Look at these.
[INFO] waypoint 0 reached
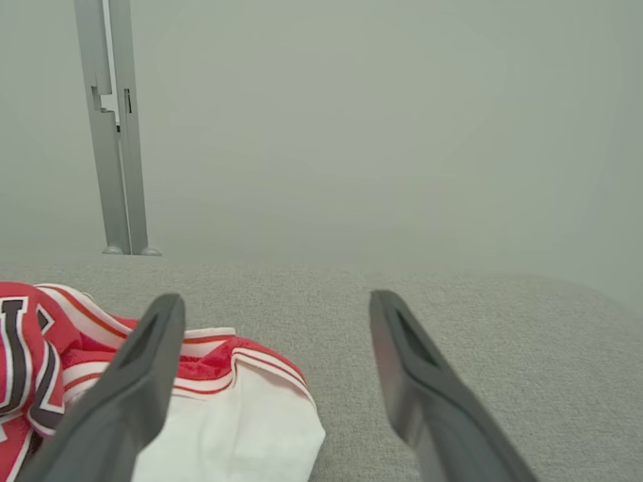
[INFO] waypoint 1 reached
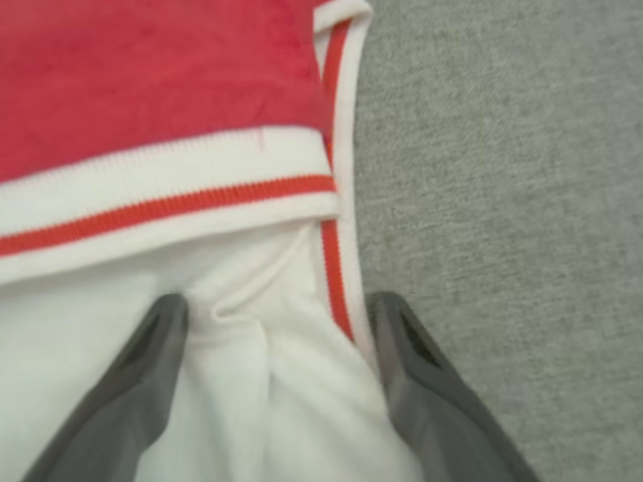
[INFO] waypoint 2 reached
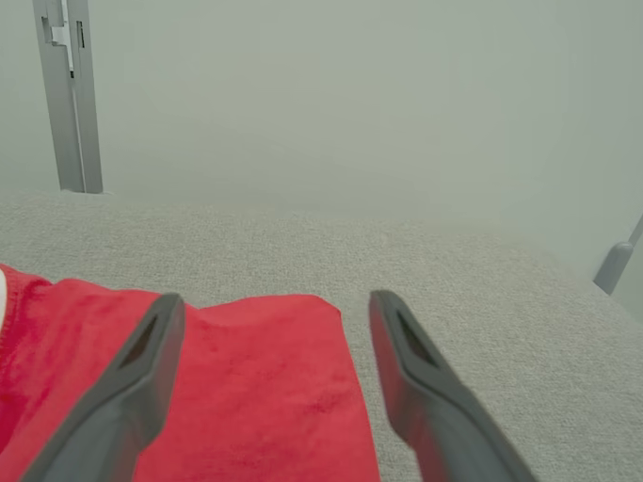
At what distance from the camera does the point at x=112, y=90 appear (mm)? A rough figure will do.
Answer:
About 681 mm
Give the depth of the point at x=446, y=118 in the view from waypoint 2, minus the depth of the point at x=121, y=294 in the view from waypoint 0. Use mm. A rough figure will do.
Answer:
395 mm
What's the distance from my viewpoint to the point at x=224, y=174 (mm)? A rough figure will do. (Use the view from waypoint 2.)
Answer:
About 764 mm
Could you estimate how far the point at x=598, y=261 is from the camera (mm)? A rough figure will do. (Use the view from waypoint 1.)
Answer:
About 101 mm
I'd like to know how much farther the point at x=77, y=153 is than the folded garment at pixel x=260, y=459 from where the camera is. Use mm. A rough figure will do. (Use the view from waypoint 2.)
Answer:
About 536 mm
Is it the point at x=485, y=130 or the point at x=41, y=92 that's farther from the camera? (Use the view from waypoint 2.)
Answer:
The point at x=485, y=130
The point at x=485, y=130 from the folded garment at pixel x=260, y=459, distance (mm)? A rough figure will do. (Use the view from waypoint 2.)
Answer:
About 716 mm
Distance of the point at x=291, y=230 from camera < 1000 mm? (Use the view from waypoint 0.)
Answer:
Yep
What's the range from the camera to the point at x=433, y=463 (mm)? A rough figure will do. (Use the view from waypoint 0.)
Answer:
About 73 mm
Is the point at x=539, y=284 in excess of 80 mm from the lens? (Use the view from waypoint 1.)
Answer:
Yep
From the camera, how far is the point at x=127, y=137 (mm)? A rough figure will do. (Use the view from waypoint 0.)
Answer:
About 701 mm
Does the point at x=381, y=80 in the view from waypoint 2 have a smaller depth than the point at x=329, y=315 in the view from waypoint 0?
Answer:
Nope
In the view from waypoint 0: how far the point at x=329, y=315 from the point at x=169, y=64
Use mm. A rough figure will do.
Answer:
About 480 mm
